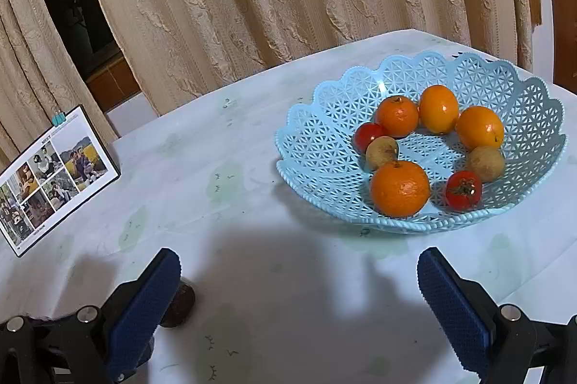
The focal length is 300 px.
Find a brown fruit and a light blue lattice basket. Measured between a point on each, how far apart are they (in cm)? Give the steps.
Brown fruit: at (384, 149), depth ≈ 21.5 cm
Light blue lattice basket: at (322, 164), depth ≈ 23.3 cm
Gap across the image ≈ 4.6 cm
Depth gap = 23.3 − 21.5 = 1.8 cm
Total distance = √(gap across the image² + depth gap²) = √(4.6² + 1.8²) = 4.9 cm
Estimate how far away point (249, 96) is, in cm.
47.2
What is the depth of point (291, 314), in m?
0.164
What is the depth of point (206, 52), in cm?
60.3
